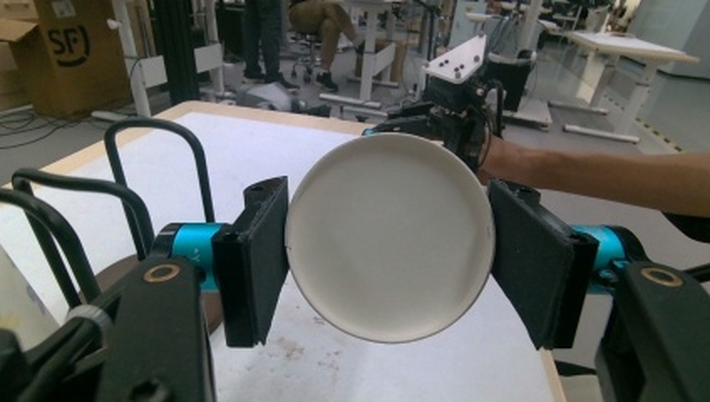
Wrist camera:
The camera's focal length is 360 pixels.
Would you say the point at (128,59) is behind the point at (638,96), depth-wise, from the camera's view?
no
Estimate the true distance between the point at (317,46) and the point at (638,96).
2.71 m
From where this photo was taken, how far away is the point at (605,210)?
1.84 m
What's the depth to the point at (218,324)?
0.26 m
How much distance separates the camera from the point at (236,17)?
3.32 m
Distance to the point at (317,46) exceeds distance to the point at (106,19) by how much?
1.33 m
